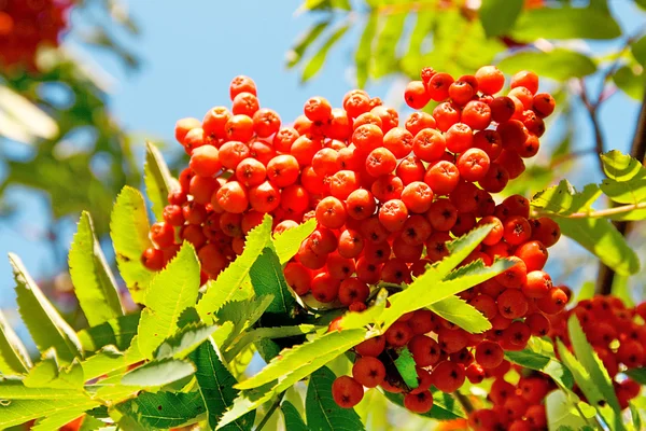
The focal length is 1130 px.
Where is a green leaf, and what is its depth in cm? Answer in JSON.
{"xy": [305, 359], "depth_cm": 30.8}
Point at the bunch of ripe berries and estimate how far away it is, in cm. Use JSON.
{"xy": [378, 211], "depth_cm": 35.4}
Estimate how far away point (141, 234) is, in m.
0.410
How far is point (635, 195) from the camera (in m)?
0.375
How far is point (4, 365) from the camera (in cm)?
36.1
